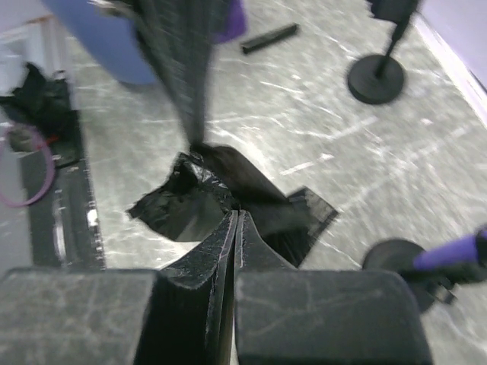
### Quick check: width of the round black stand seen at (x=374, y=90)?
Something like 10.3 centimeters.

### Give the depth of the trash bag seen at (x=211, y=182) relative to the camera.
Close to 17.0 centimeters.

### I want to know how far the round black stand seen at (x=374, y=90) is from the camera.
Estimated at 55.1 centimeters.

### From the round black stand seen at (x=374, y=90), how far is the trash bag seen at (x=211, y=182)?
Looks like 48.8 centimeters.

